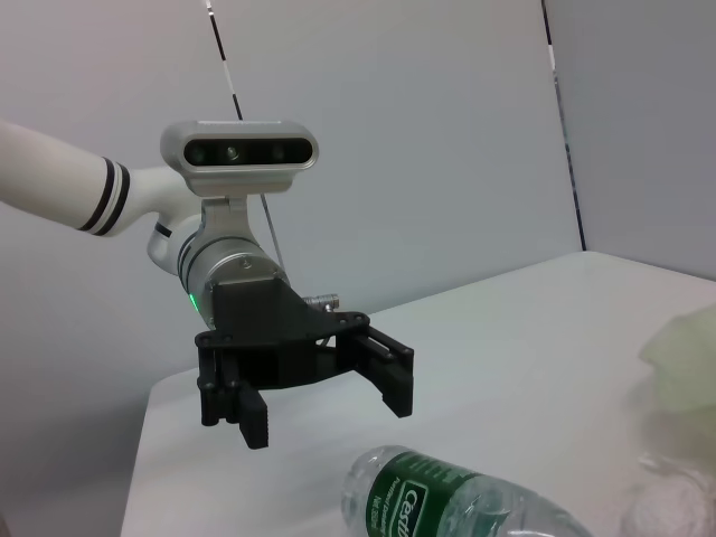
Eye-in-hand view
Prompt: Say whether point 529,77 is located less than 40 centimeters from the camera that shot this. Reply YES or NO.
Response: NO

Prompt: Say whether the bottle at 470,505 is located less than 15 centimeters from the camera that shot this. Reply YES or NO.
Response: NO

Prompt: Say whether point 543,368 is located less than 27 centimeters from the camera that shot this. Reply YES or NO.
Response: NO

